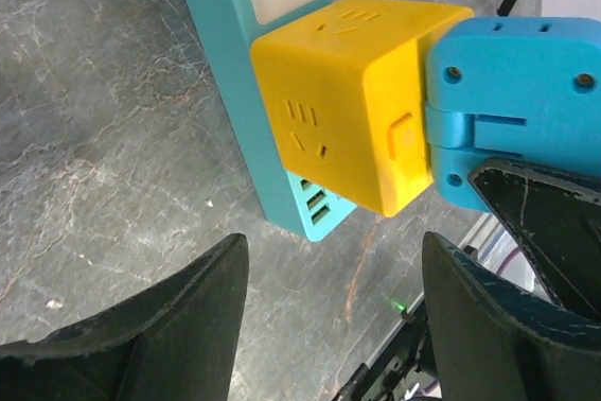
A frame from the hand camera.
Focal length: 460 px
**To reach where the teal power strip sits, must the blue cube adapter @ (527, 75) move closer to the camera or farther from the camera?**
farther

**Hey, in this wrist-cam shot, is the blue cube adapter down or up from the teal power strip?**
up

**To get the teal power strip over to the blue cube adapter, would it have to go right or left in the image?**
right

**Compared to the yellow socket cube @ (339, 62), is the blue cube adapter more to the left or to the right in this photo?**
right

**relative to the teal power strip, is the yellow socket cube @ (339, 62) down or up in the photo**
up

